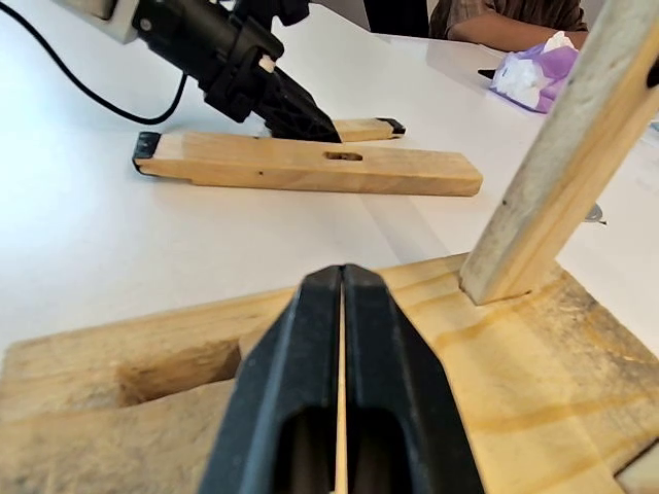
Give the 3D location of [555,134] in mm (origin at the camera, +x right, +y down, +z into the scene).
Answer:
(86, -50, 121)

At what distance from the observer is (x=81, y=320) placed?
0.452 feet

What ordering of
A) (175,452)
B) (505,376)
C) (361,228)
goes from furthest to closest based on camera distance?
(361,228) → (505,376) → (175,452)

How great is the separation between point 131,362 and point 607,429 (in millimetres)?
175

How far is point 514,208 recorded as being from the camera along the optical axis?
0.137 m

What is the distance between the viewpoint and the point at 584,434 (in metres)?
0.113

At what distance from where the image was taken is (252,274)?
0.175 metres

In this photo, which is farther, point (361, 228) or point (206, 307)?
point (361, 228)

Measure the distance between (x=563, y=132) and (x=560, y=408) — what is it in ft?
0.344

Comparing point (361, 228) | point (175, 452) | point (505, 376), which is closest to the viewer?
point (175, 452)

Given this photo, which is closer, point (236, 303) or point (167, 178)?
point (236, 303)

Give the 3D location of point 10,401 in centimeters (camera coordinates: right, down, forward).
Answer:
(-10.1, 4.4, 9.5)

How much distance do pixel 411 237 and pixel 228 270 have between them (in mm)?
124

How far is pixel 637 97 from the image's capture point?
10.8 cm

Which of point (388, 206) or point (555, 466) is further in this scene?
point (388, 206)

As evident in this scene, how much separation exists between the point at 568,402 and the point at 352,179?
18.1 cm

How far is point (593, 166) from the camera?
0.408 ft

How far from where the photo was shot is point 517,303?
15.4cm

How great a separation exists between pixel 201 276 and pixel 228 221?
0.155 feet

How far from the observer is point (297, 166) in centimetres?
22.4

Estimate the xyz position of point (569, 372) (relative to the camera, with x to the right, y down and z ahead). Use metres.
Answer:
(0.099, 0.046, 0.130)

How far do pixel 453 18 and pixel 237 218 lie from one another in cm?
95.8

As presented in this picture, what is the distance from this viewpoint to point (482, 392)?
0.120 m
